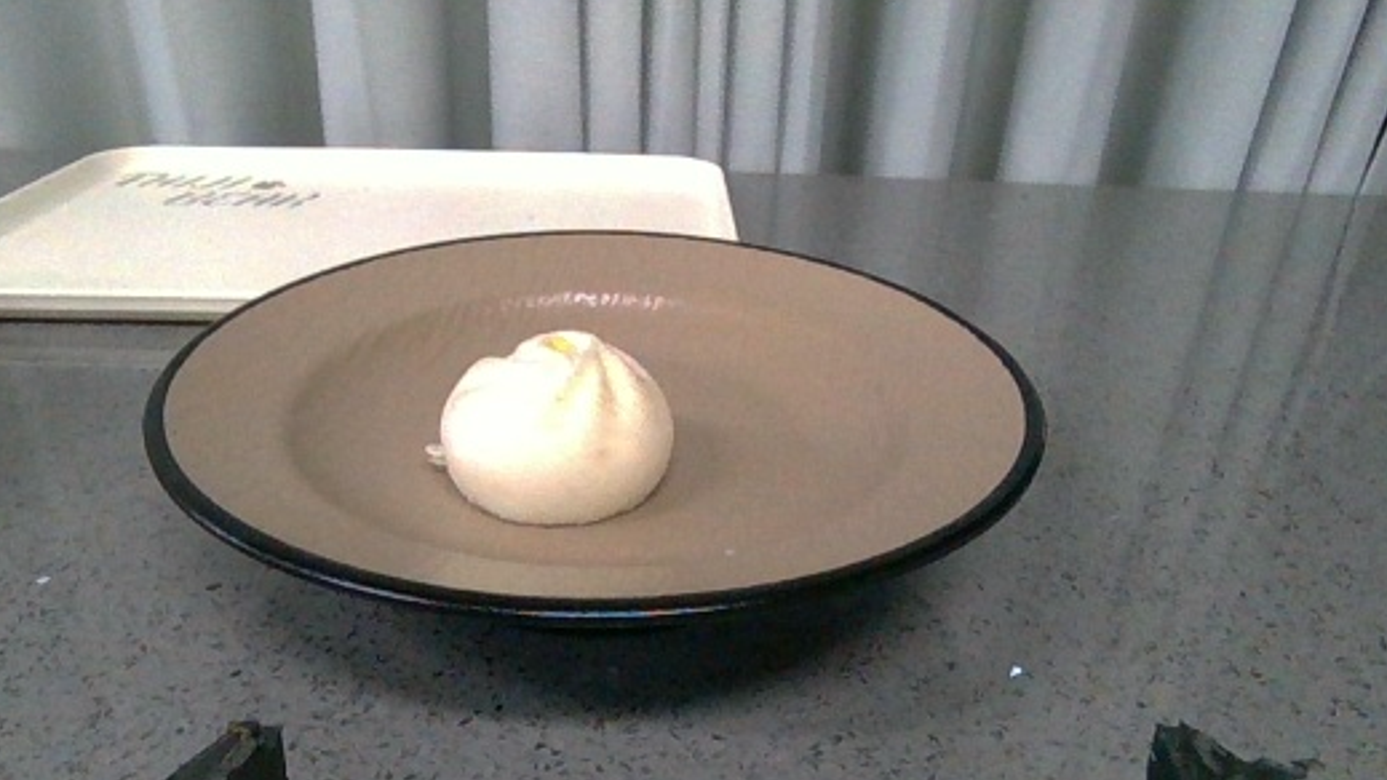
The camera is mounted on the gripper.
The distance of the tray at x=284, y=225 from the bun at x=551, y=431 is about 0.382 m.
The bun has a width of 0.055 m.
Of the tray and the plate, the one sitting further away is the tray.
